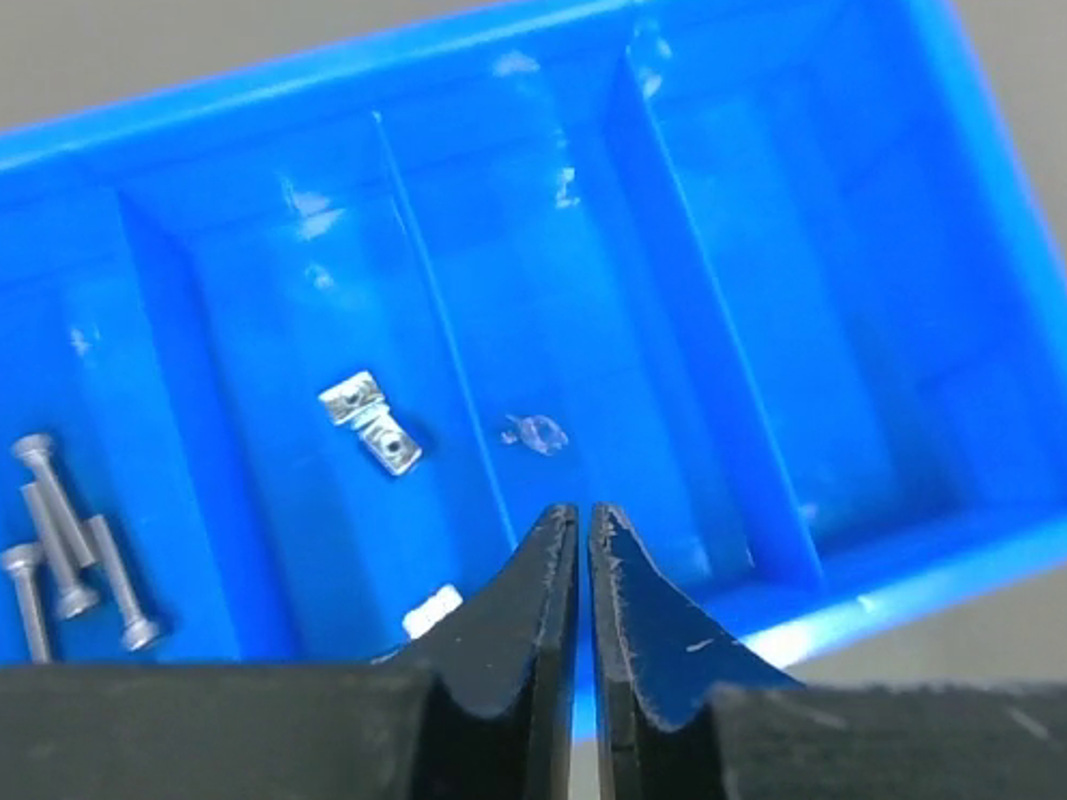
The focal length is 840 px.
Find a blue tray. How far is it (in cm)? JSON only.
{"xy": [612, 140], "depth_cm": 31.4}
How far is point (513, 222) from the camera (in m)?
0.315
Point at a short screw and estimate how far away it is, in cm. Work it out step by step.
Position in the image: (33, 448)
Edge pixels: (26, 437), (91, 546)
Apparent size = √((91 − 26)² + (546 − 437)²) = 127 px
Real size ≈ 4.3 cm
Depth = focal length × real size ÷ apparent size = 840 × 4.3 ÷ 127 = 28.4 cm
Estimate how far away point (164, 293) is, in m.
0.266
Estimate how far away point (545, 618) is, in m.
0.094
